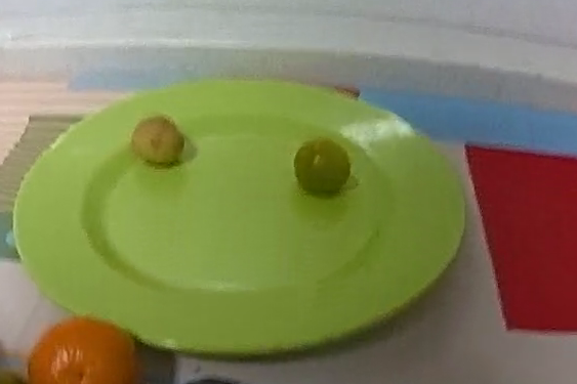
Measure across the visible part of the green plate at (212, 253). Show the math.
Actual span: about 21.4 cm
Opposite edges: (14, 218), (463, 218)
Span in pixels = 463 - 14 = 449 px
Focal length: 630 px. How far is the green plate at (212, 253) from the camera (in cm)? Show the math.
Distance = focal length * actual span / span in pixels = 630 * 21.4 / 449 = 30.0 cm
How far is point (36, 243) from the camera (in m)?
0.273
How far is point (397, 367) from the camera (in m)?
0.249
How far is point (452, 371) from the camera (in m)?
0.247
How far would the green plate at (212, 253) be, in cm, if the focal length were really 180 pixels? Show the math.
Distance = focal length * actual span / span in pixels = 180 * 21.4 / 449 = 8.6 cm
